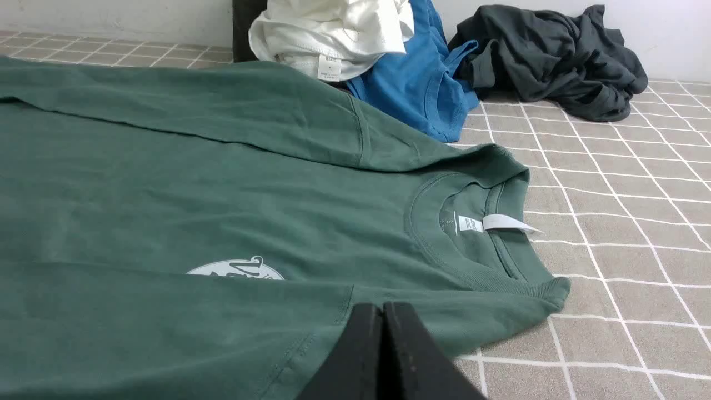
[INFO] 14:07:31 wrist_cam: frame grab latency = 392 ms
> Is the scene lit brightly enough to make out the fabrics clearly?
Yes, the scene is evenly and brightly lit, and the fabrics are easy to make out.
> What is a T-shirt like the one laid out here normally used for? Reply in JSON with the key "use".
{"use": "wearing on the upper body"}
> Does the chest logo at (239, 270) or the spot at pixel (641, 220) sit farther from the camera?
spot at pixel (641, 220)
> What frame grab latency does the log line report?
The log line reports a frame grab latency of 392 ms.
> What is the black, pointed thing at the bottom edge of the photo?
It looks like the tips of the gripper's fingers.
